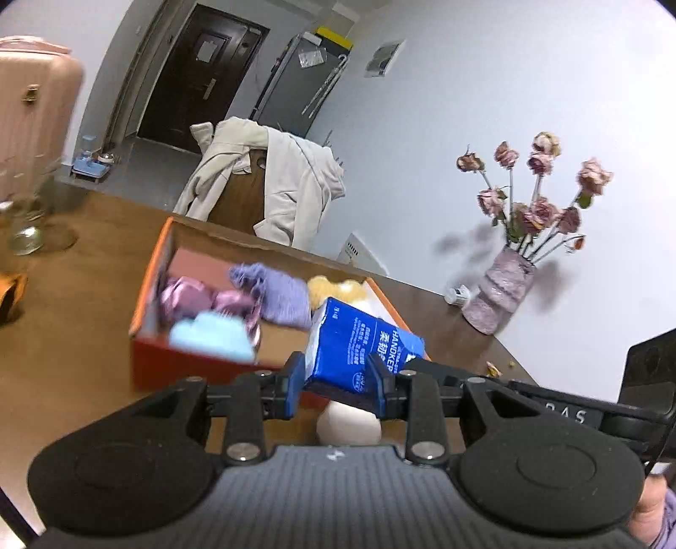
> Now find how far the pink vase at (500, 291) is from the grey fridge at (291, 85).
approximately 264.4 centimetres
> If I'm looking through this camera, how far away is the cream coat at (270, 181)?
approximately 104.6 centimetres
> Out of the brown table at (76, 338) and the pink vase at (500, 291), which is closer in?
the brown table
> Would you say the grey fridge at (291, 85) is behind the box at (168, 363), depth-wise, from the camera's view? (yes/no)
yes
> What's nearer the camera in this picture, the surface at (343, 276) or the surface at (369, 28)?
the surface at (343, 276)
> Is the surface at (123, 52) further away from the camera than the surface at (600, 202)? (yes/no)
yes
